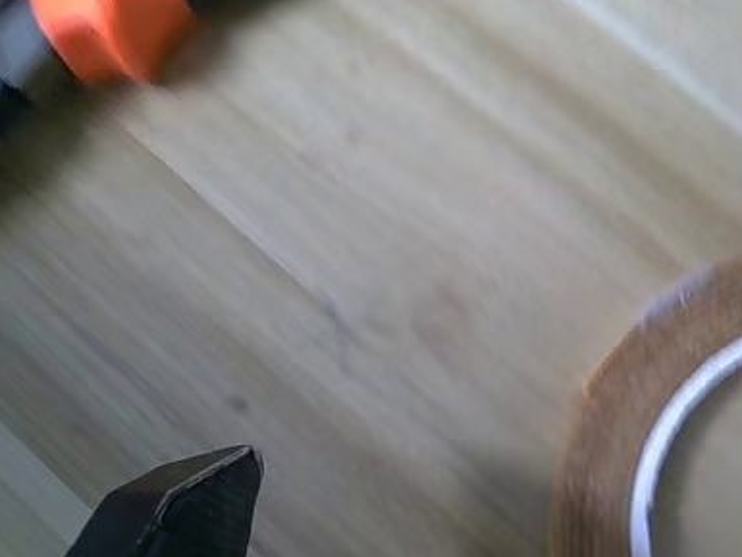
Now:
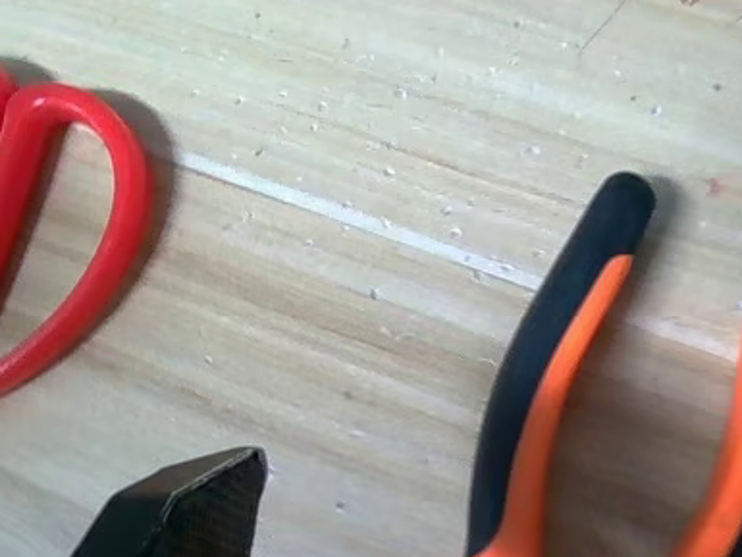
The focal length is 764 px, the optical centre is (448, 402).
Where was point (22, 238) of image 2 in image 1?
out of view
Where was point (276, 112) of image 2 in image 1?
out of view
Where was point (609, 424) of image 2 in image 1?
out of view
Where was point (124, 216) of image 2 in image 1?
out of view
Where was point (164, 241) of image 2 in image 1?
out of view
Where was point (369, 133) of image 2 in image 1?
out of view
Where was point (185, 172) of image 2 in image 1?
out of view
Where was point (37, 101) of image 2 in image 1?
out of view
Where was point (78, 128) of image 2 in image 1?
out of view
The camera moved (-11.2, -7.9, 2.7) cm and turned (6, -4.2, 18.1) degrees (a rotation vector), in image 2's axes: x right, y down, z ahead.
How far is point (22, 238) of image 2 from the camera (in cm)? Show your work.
Match in image 1: out of view, so can't triangulate
Estimated depth ≈ 17.7 cm
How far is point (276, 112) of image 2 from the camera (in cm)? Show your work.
Match in image 1: out of view, so can't triangulate
Estimated depth ≈ 17.9 cm
